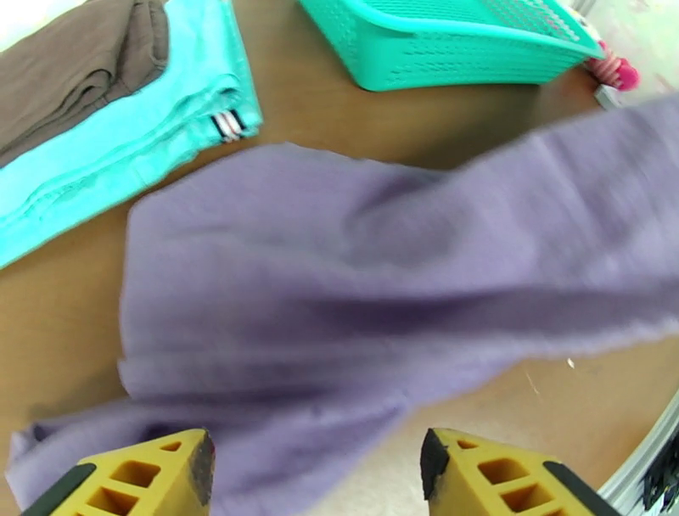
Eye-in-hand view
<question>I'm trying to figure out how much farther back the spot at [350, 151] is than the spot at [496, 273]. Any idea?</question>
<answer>107mm.</answer>
